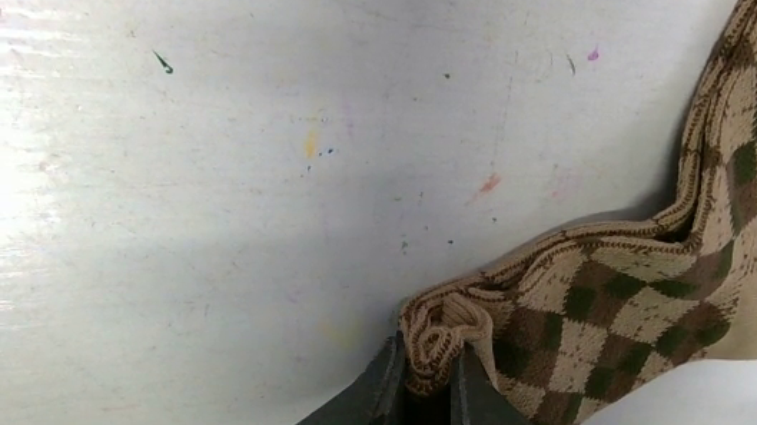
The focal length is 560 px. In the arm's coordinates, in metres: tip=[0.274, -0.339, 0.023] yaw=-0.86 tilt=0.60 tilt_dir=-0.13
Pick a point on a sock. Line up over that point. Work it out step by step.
Sock: pixel (603, 306)
Going straight down, the gripper lands at: (433, 352)
Offset right in the image ≈ 0.057 m
Offset up in the image ≈ 0.000 m
Image right, in the arm's axes = (cos(yaw), sin(yaw)) = (cos(-0.86), sin(-0.86)) = (0.652, -0.758)
Image up, in the arm's axes = (-sin(yaw), cos(yaw)) = (0.758, 0.652)
Move = offset right * image right + offset up * image up = 0.057 * (0.652, -0.758) + 0.000 * (0.758, 0.652) = (0.037, -0.043) m
Goal = tip + move = (0.274, -0.339) + (0.037, -0.043) = (0.311, -0.382) m
Distance to move = sqrt(0.037^2 + (-0.043)^2) = 0.057 m
Already lined up (within 0.02 m)? 0.057 >= 0.02, so no
